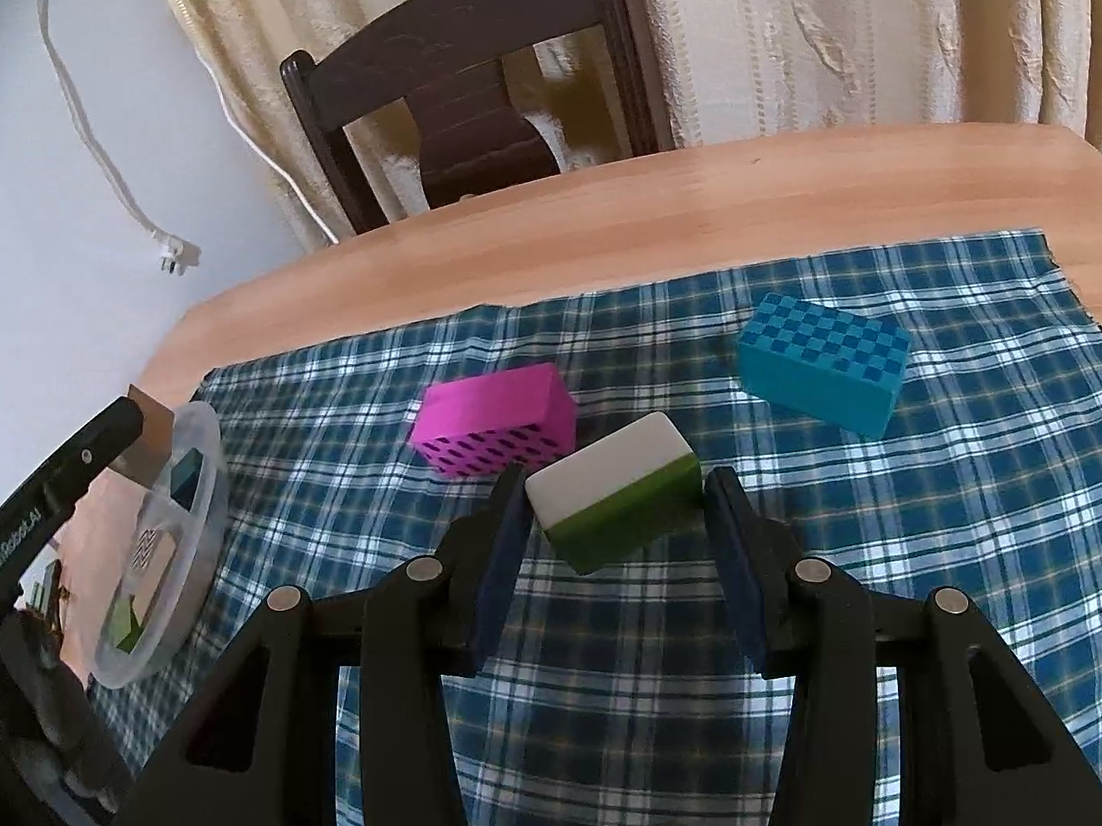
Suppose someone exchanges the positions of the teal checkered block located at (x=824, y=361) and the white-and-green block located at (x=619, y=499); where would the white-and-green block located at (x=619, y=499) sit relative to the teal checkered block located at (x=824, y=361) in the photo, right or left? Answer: Right.
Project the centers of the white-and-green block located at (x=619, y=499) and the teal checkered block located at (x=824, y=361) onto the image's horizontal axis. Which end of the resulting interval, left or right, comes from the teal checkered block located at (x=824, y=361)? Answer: Right.
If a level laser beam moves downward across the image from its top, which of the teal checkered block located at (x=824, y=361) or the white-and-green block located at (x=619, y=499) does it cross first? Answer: The teal checkered block.
